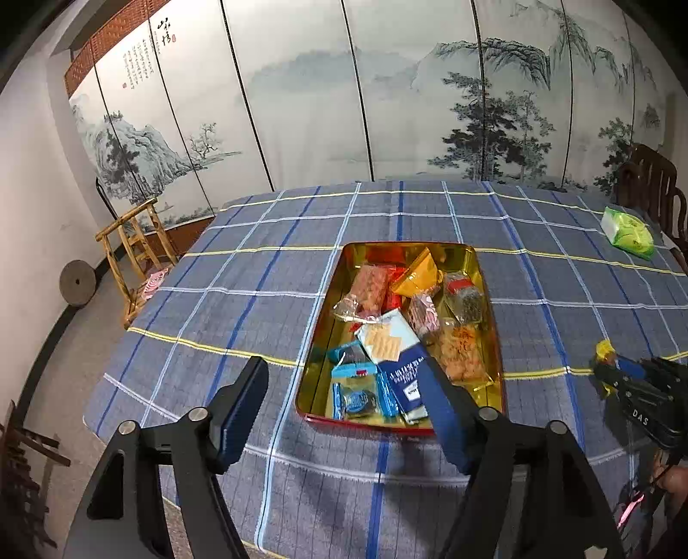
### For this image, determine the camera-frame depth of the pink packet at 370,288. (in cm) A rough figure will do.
Roughly 31 centimetres from the viewpoint.

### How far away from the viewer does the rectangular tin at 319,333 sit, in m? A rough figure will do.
Close to 0.27 metres.

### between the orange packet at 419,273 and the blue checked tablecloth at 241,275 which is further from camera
The blue checked tablecloth is further away.

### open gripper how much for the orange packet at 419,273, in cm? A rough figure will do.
I'd put it at 4 centimetres.

